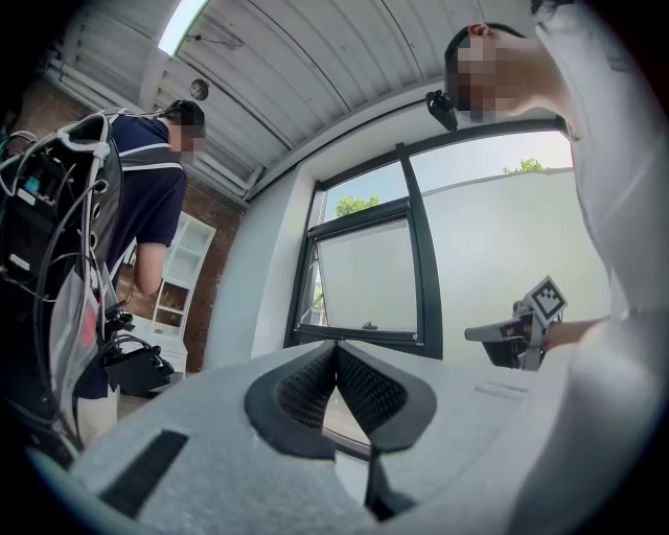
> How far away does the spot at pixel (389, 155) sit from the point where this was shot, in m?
Looks like 1.260 m.
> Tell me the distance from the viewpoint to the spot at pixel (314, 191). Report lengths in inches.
Roughly 62.3 in.
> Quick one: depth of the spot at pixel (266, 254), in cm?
I'd estimate 114.0 cm.
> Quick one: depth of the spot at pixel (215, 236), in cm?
Its depth is about 165.6 cm.
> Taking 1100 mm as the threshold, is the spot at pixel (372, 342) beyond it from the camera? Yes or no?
no
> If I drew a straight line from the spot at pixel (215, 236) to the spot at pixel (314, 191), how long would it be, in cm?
Just about 131.7 cm.
